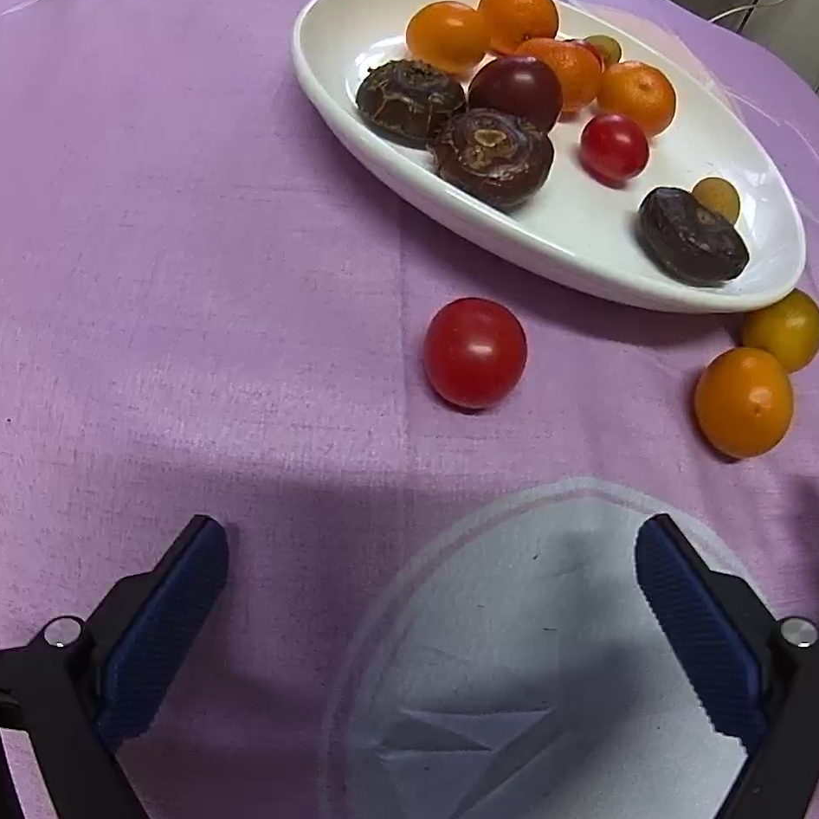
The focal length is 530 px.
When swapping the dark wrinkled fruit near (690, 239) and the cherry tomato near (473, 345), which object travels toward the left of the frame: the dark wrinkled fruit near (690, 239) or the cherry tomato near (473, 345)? the dark wrinkled fruit
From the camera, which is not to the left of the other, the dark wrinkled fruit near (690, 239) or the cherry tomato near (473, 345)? the dark wrinkled fruit
